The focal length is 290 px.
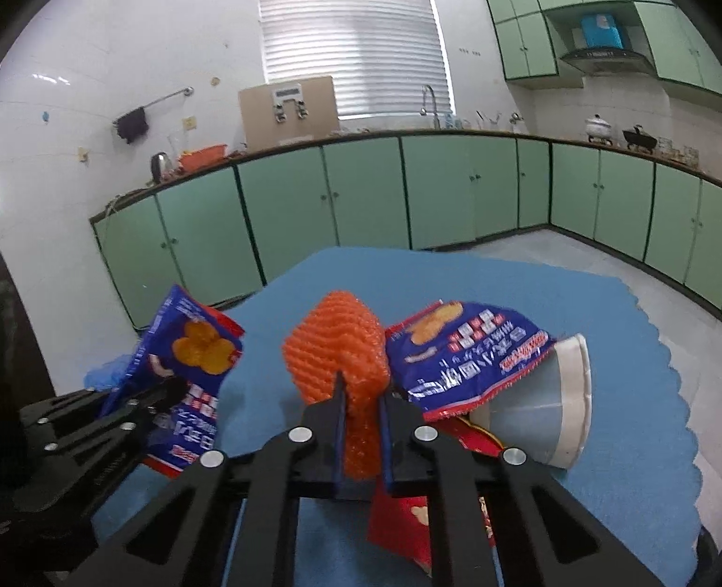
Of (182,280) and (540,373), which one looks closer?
(540,373)

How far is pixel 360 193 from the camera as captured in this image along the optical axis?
1.481 m

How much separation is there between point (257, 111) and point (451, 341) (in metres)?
1.674

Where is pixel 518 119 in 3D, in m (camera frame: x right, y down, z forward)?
(1.453, -1.628, 2.040)

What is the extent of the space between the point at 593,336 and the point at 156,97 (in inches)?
91.49

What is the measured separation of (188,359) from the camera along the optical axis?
17.7 cm

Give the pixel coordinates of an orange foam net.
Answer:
(334,341)

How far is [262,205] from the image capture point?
1.352 m

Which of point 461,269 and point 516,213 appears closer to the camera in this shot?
point 461,269

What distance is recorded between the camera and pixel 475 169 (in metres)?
1.606

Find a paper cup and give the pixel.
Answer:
(549, 406)

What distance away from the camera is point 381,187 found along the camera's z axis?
149.9 centimetres

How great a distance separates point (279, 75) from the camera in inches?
58.28

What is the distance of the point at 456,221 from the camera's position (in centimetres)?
171.7

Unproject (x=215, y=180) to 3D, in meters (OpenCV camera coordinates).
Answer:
(-0.711, -0.558, 1.220)

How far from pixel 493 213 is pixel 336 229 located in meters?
1.082

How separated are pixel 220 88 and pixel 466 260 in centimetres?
194.3

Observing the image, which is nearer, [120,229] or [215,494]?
[215,494]

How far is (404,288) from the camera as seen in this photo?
0.375m

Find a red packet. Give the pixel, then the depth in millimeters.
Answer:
(407, 525), 91 millimeters
